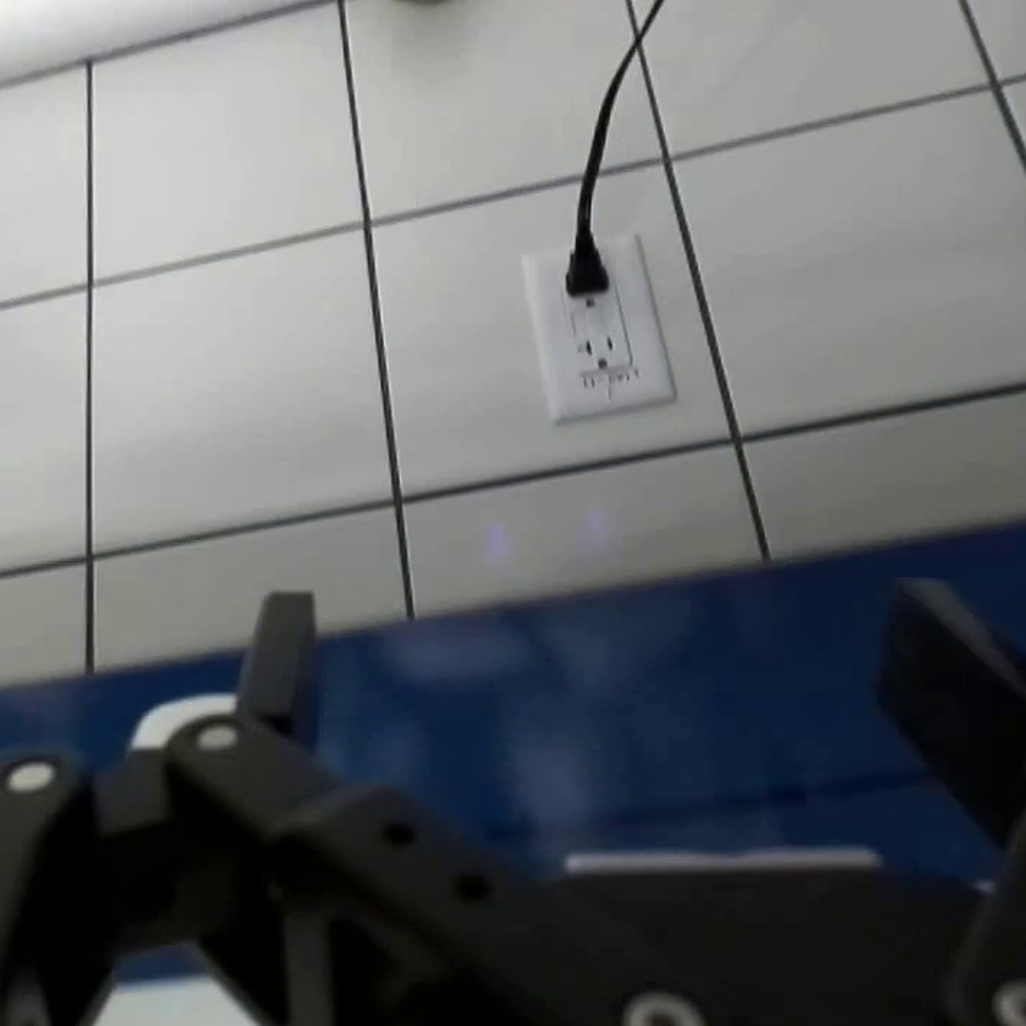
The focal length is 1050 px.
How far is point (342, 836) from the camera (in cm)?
9.1
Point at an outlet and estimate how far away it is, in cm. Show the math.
Location: (601, 334)
Edge pixels: (535, 342), (657, 317)
Apparent size = √((657 − 535)² + (342 − 317)²) = 125 px
True size ≈ 7.5 cm
Depth = focal length × true size ÷ apparent size = 1050 × 7.5 ÷ 125 = 63.0 cm
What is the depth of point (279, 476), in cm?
66.4
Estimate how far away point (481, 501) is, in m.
0.63
